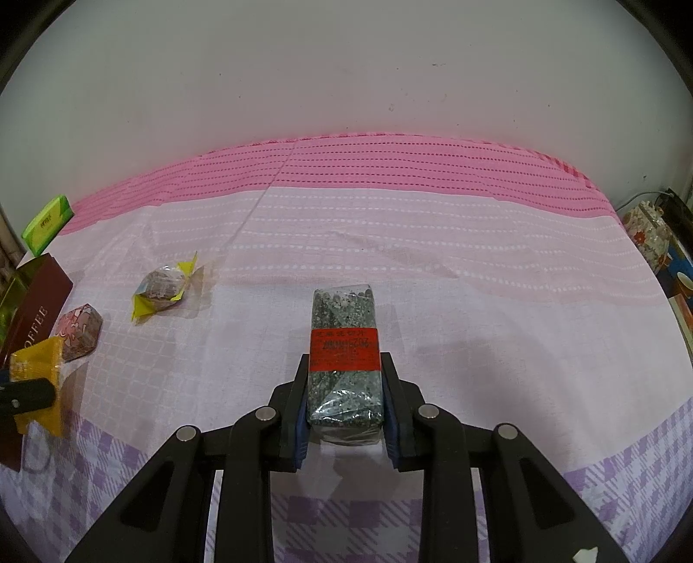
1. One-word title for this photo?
Gripped
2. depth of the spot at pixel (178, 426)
108 mm
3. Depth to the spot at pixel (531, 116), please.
268 mm
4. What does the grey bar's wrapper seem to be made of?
It seems to be made of clear plastic.
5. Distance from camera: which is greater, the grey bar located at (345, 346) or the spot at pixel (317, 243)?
The spot at pixel (317, 243)
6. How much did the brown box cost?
I can't tell the brown box's price from the photo.
